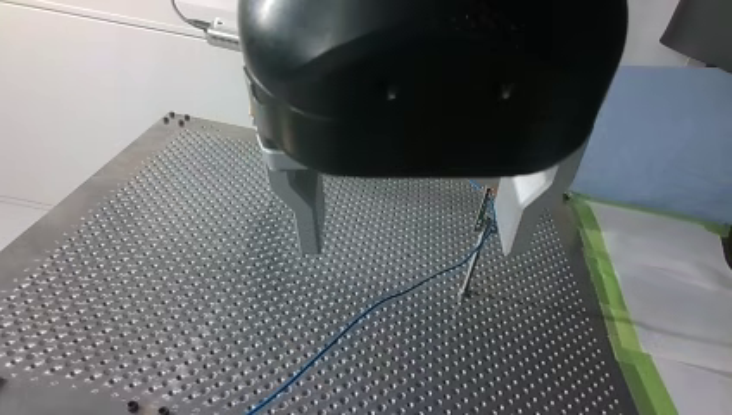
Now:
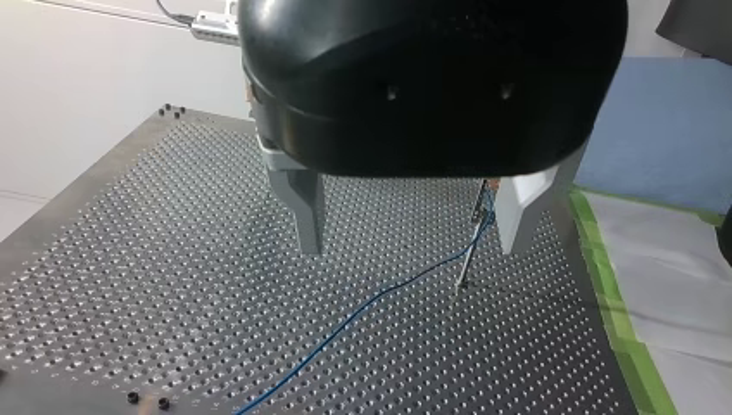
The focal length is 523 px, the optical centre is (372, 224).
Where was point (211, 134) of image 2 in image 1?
[215, 141]
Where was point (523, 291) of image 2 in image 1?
[527, 301]
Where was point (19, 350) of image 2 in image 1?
[19, 357]
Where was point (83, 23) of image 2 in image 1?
[89, 31]
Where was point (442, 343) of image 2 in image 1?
[445, 353]
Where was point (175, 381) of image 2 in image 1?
[175, 390]
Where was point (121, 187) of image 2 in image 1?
[124, 194]
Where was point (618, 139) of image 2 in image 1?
[622, 148]
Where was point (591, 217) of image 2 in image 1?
[595, 226]
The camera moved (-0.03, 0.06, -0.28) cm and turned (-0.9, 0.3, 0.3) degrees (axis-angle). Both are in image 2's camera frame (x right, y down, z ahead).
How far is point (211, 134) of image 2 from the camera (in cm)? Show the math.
Match in image 1: (215, 141)
Lens distortion: small
Without the rotation = (215, 141) rotated by (0.9, -0.3, -0.3) degrees = (211, 133)
Parallax in y = 133 - 134 = -1 px, too small to triangulate
Depth by eye ≈ 99.0 cm
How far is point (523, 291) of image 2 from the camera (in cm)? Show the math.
Match in image 1: (527, 301)
Lens distortion: small
Without the rotation = (527, 301) rotated by (0.9, -0.3, -0.3) degrees = (524, 292)
Parallax in x = 524 - 523 = 1 px, too small to triangulate
Depth by eye ≈ 74.7 cm
